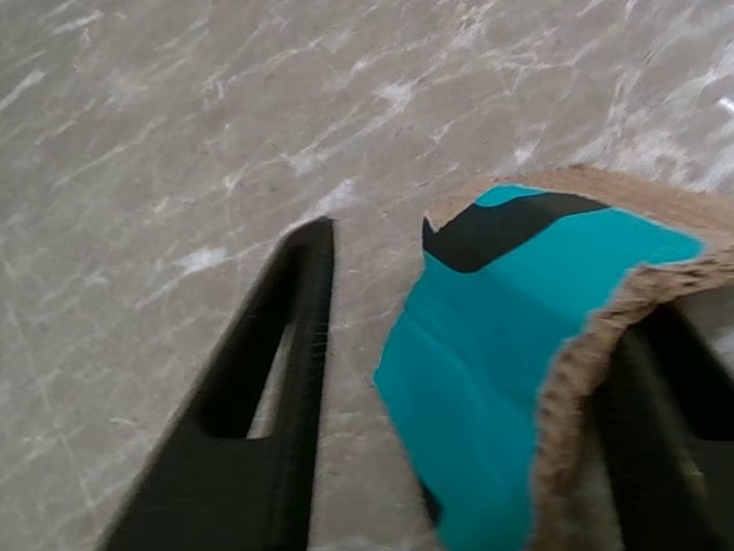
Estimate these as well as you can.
Input: the spot at (681, 523) further from lens than the spot at (553, 8)
Return a boolean.
Output: false
Input: Please report the distance between the lens and the spot at (525, 23).
Output: around 17.7 cm
Input: What's the distance between the spot at (306, 181) and the spot at (681, 523)?
Output: around 13.8 cm
